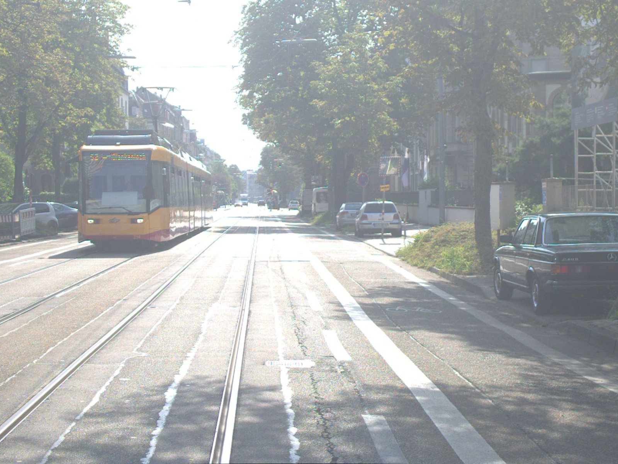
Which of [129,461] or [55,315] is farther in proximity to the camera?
[55,315]

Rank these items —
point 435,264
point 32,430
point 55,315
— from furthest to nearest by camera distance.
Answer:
point 435,264 → point 55,315 → point 32,430

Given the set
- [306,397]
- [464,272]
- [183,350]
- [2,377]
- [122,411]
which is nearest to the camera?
[122,411]

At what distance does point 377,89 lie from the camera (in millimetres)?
60247

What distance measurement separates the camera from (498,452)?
26.1 ft

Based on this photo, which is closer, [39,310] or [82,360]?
[82,360]

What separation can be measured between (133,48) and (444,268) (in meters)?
38.7

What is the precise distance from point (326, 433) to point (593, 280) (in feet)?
32.0

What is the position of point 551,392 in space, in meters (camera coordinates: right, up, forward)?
(1.95, -1.28, 10.66)

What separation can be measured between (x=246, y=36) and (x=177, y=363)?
65950mm

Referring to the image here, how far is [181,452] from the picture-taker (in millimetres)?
7744

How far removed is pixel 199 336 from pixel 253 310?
3985 mm

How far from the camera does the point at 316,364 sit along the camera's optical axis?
11.7m

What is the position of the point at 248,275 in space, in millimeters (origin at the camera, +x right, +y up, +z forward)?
(-1105, -804, 24391)

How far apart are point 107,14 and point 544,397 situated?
56.9 m

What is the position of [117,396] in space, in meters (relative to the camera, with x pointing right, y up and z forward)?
(-1.44, -1.22, 9.90)

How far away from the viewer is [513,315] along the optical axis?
1815 centimetres

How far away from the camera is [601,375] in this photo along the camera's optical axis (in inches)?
476

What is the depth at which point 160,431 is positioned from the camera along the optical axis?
8.47 meters

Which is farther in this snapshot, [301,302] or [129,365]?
[301,302]

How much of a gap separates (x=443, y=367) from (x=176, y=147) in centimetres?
2736

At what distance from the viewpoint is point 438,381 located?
1101 cm

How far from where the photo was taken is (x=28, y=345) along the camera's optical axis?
13.2 meters
